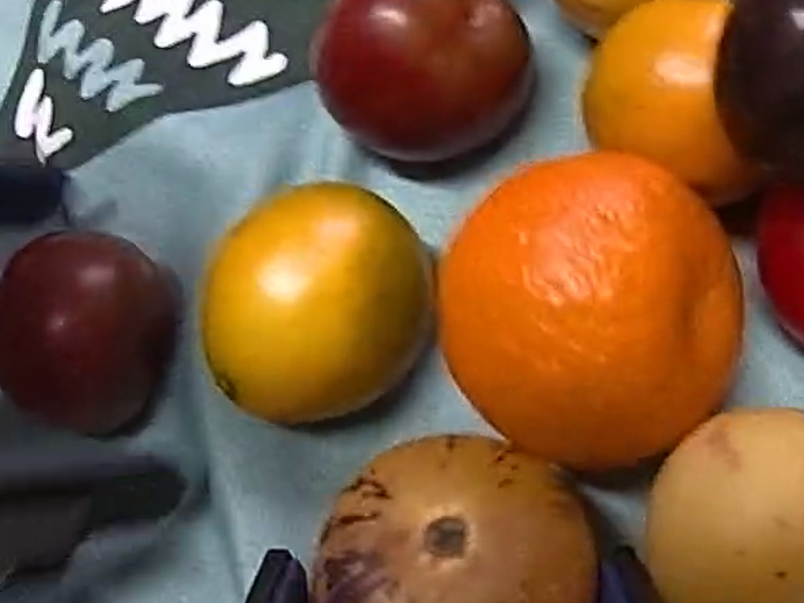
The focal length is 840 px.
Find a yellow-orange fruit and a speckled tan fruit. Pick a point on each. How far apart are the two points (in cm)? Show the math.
Yellow-orange fruit: pixel (313, 302), depth ≈ 12.7 cm
Speckled tan fruit: pixel (455, 594), depth ≈ 10.7 cm
Gap across the image ≈ 4.5 cm
Depth gap = 12.7 - 10.7 = 2.0 cm
Total distance = √(gap across the image² + depth gap²) = √(4.5² + 2.0²) = 4.9 cm
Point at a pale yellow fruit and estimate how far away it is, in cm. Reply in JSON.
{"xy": [774, 532], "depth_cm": 9.6}
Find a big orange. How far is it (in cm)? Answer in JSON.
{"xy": [589, 306], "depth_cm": 10.7}
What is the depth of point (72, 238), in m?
0.153
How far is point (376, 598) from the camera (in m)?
0.110
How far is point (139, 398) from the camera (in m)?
0.157
